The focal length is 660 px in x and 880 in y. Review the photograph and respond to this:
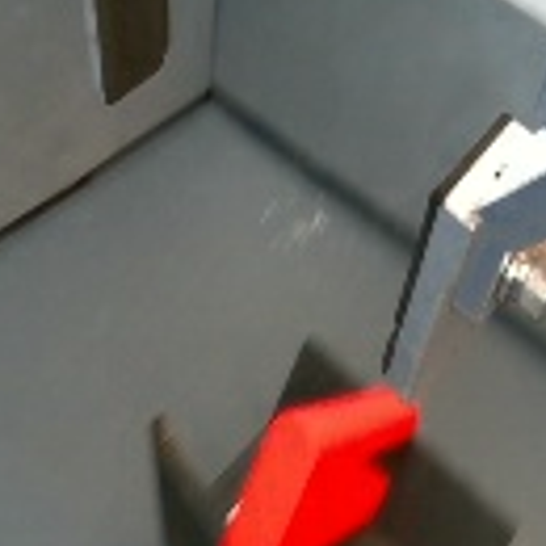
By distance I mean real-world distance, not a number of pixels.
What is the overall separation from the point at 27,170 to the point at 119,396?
0.496ft

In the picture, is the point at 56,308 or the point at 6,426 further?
the point at 56,308

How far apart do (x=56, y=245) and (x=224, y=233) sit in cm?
11.2

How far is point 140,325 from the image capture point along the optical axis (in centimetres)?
39.3

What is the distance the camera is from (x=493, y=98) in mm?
426

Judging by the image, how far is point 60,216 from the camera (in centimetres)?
44.6

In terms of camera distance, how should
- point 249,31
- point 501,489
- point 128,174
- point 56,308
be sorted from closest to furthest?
point 501,489 < point 56,308 < point 128,174 < point 249,31

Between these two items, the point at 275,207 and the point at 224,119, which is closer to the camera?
the point at 275,207

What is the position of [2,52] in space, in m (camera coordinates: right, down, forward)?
(-0.181, -0.111, 0.432)

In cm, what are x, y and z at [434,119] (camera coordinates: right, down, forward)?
(10.4, -7.4, 44.1)

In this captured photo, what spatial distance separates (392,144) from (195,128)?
0.153m

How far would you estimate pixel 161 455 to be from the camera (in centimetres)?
26.4

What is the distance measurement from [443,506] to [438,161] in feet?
0.624

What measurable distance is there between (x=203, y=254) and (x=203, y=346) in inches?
2.44

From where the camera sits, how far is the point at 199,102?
1.736 ft

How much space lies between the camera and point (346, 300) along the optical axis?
41.4cm

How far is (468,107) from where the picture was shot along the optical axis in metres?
0.432

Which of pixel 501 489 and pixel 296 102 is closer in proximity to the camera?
pixel 501 489

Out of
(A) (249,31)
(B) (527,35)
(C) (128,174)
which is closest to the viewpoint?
(B) (527,35)

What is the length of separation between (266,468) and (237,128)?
1.027ft

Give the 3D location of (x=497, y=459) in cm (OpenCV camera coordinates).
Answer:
(11.8, 7.4, 35.3)

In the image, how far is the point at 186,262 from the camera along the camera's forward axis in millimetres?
426

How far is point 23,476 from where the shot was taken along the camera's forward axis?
1.076 feet
